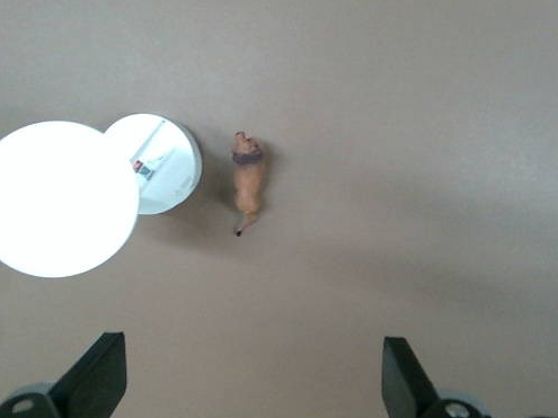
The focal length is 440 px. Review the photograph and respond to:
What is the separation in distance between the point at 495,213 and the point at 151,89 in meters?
0.447

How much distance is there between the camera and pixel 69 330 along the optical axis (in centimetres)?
58.4

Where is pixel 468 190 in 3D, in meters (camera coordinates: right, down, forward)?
(0.232, -0.022, 0.531)

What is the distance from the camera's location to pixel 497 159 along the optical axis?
52.4 centimetres

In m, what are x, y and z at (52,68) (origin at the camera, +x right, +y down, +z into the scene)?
(-0.275, -0.171, 0.523)

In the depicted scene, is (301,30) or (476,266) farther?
(476,266)

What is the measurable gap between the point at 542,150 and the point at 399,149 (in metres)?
0.173

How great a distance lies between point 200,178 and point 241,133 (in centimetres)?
10.5

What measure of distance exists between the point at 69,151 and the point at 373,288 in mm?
390

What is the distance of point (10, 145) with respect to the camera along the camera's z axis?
12.41 inches

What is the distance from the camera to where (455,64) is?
0.507 meters

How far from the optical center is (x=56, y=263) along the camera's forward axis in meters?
0.323

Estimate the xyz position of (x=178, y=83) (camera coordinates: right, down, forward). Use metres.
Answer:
(-0.121, -0.151, 0.521)

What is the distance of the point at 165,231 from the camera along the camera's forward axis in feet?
1.820

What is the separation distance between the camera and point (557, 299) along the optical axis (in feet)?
1.805

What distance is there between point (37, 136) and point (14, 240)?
7.7 centimetres

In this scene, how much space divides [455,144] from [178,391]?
0.480 metres

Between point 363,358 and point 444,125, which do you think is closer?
point 444,125

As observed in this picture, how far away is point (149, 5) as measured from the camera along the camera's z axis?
19.95 inches

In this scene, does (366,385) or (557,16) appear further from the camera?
(366,385)

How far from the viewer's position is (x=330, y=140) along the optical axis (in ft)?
1.731
